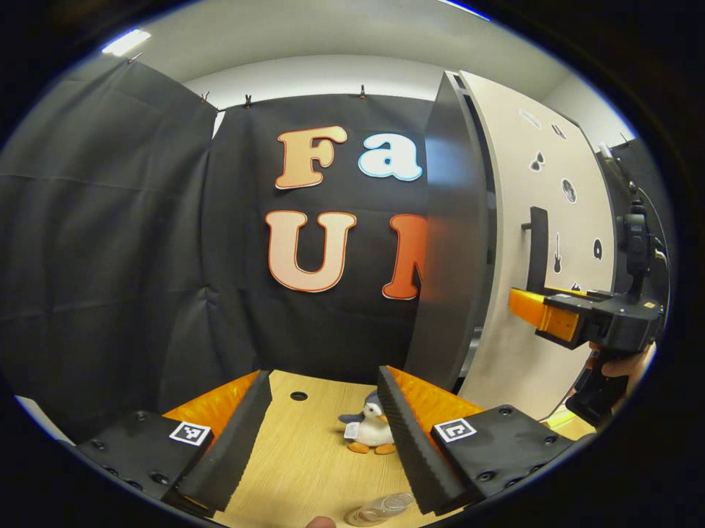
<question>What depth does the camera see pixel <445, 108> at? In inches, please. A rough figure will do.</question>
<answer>Close to 15in.</answer>
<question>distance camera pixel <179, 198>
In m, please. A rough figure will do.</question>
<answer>About 0.65m from the camera.</answer>
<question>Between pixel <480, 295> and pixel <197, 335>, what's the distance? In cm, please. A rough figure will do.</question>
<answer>It's about 89cm.</answer>
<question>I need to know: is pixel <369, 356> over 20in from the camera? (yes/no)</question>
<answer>yes</answer>
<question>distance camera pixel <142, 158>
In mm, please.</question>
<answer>Pixel <142, 158> sits about 457mm away.</answer>
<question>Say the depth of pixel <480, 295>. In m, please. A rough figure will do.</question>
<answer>Around 0.30m.</answer>
